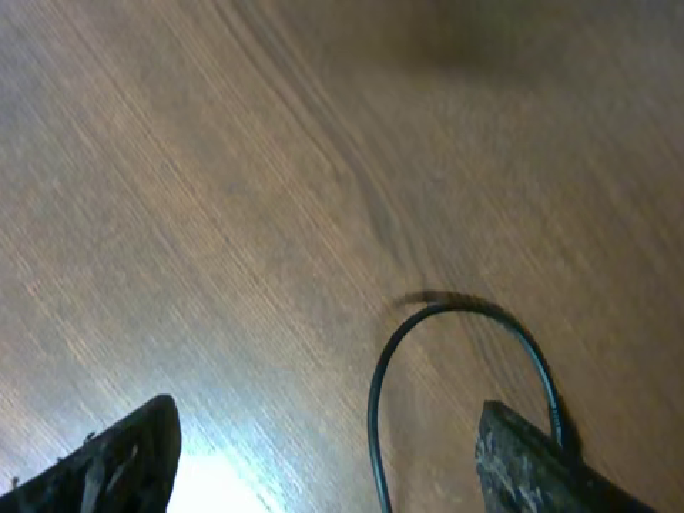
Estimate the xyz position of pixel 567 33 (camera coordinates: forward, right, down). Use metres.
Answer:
(0.291, 0.142, -0.140)

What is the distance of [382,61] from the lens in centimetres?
27.8

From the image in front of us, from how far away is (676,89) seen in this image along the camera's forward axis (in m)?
0.30

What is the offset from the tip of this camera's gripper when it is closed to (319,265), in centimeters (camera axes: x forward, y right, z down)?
(18.4, -1.1, -2.9)

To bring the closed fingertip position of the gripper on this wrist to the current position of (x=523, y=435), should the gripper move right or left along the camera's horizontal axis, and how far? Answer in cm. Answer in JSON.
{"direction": "right", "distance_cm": 3.2}

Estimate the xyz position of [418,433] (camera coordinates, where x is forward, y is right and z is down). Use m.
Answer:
(0.291, 0.048, 0.111)

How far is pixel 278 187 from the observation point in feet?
0.90

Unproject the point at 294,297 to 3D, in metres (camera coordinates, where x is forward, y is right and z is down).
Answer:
(0.278, -0.029, 0.024)

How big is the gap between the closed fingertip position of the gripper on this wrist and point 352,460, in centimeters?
21.3

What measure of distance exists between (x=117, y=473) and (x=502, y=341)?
0.866 ft

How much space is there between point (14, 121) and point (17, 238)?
66 millimetres

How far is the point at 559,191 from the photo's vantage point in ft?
0.97

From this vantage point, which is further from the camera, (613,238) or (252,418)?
(613,238)

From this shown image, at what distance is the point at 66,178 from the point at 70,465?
241mm

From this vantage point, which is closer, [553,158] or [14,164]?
[14,164]

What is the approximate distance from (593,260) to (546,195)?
52mm

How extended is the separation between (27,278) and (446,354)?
25.2cm

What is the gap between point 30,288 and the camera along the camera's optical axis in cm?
26.0

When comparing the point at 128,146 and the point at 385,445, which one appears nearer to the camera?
the point at 128,146

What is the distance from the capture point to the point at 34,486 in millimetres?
58

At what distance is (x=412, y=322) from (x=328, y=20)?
188 millimetres

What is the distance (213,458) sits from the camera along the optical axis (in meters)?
0.28

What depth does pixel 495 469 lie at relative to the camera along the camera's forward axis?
0.284ft

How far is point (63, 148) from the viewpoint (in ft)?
0.85

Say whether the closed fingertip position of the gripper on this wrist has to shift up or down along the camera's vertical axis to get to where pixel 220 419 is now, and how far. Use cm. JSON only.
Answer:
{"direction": "down", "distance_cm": 6.3}
